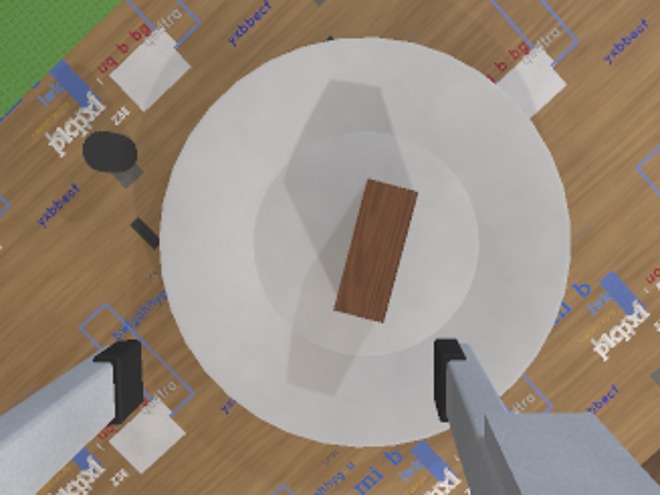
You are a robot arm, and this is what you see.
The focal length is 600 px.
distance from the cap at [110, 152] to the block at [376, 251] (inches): 6
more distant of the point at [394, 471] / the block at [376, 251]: point at [394, 471]
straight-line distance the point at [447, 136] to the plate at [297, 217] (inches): 4
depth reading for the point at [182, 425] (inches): 16
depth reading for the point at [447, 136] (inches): 14
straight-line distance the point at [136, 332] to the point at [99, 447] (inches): 3
